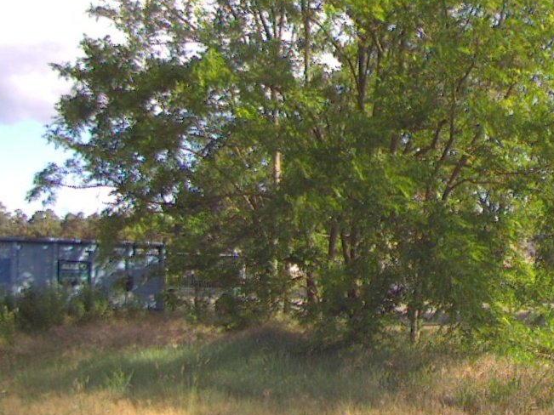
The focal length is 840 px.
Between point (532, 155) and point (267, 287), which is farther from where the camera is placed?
point (267, 287)

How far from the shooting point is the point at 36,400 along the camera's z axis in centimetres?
822

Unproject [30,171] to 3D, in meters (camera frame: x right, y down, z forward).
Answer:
(-3.77, -0.52, 13.80)

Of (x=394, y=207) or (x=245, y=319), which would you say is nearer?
(x=394, y=207)

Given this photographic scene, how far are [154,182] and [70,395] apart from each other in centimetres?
737

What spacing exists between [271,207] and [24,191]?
414 cm

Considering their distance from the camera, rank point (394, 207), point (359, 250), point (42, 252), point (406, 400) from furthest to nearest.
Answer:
point (42, 252), point (359, 250), point (394, 207), point (406, 400)

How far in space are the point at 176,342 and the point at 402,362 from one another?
3209 millimetres

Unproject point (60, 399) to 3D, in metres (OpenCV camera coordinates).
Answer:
(-2.04, 1.77, 8.31)

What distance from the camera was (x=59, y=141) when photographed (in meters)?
16.5

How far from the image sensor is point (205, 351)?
34.4 feet

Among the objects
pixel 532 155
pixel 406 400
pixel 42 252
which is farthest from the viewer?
pixel 42 252

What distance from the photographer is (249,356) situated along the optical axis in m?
10.0

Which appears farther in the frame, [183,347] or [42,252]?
[42,252]

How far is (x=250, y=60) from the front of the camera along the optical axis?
37.3 feet

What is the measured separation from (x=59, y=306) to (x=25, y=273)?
53.4 inches

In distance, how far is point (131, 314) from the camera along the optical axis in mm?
15204

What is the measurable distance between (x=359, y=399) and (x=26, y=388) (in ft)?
11.3

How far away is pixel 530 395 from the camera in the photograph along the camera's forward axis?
8079 millimetres

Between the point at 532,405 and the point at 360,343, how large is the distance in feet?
8.92

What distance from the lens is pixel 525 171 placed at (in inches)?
403

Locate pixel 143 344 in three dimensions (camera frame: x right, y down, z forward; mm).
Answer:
(-1660, 1678, 10897)

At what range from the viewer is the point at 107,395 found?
27.7ft
